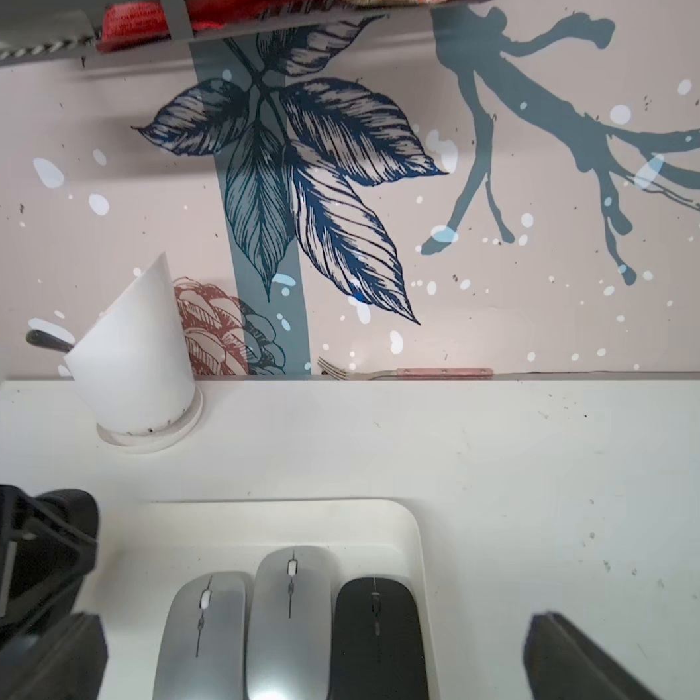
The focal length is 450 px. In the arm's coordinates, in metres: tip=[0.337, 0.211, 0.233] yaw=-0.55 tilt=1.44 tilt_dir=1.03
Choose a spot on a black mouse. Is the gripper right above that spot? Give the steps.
Black mouse: at (376, 645)
Where the gripper would land: below the picture
Offset right in the picture ~ 0.026 m
Offset up in the picture ~ 0.099 m
Picture right, in the arm's axes = (cos(yaw), sin(yaw)) = (cos(-0.55), sin(-0.55)) = (0.853, -0.523)
Picture up, in the arm's axes = (-sin(yaw), cos(yaw)) = (0.523, 0.853)
Move = offset right * picture right + offset up * picture up = 0.026 * (0.853, -0.523) + 0.099 * (0.523, 0.853) = (0.074, 0.071) m
New position = tip + move = (0.337, 0.211) + (0.074, 0.071) = (0.411, 0.282) m
Length of the move = sqrt(0.074**2 + 0.071**2) = 0.103 m
Lined up (within 0.02 m)? 0.103 >= 0.02, so no
